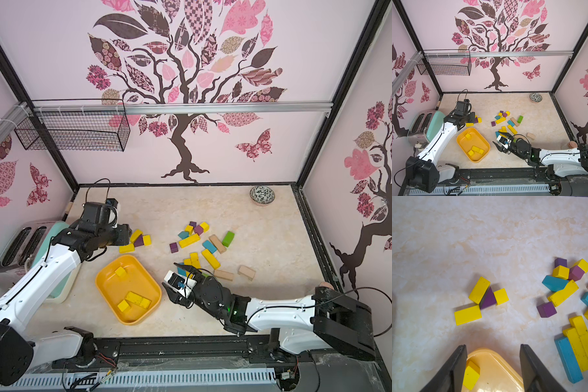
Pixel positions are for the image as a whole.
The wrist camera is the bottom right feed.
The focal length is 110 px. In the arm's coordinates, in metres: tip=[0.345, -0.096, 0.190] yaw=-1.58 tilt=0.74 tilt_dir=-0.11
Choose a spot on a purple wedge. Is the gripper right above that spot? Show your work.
Purple wedge: pixel (488, 299)
Spot straight below the gripper: (485, 332)
Gap right in the picture ≈ 0.005 m
Gap up in the picture ≈ 0.073 m
Picture right, in the arm's axes = (cos(yaw), sin(yaw)) = (cos(-1.58), sin(-1.58)) = (-0.009, -1.000)
Picture up, in the arm's axes = (-sin(yaw), cos(yaw)) = (1.000, -0.009)
Move = gap right * picture right + gap up * picture up = 0.005 * (-0.009, -1.000) + 0.073 * (1.000, -0.009) = (0.073, -0.006) m
Target = tip + move = (0.345, -0.096) + (0.073, -0.006) = (0.418, -0.102) m
Distance to move = sqrt(0.073^2 + (-0.006)^2) = 0.073 m
Lined up (within 0.02 m)? 0.073 >= 0.02, so no
